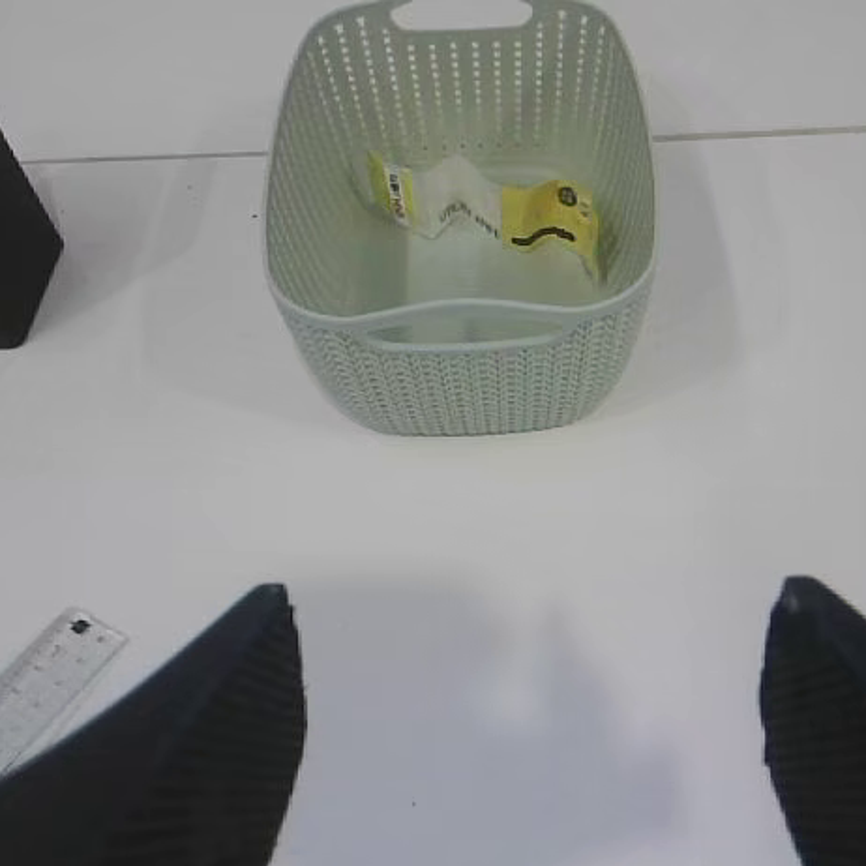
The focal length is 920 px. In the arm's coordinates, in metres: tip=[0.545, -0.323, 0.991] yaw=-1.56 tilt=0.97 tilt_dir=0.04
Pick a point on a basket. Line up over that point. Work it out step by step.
Basket: at (460, 375)
Going straight down, the gripper lands at: (540, 830)
Gap right in the image ≈ -0.027 m
Gap up in the image ≈ 0.156 m
Image right, in the arm's axes = (cos(yaw), sin(yaw)) = (cos(-1.56), sin(-1.56)) = (0.011, -1.000)
Image up, in the arm's axes = (-sin(yaw), cos(yaw)) = (1.000, 0.011)
Move = gap right × image right + gap up × image up = -0.027 × (0.011, -1.000) + 0.156 × (1.000, 0.011) = (0.156, 0.029) m
Goal = tip + move = (0.545, -0.323) + (0.156, 0.029) = (0.701, -0.294) m
Distance to move = √(0.156² + 0.029²) = 0.159 m
Already lined up (within 0.02 m)? 0.159 ≥ 0.02, so no
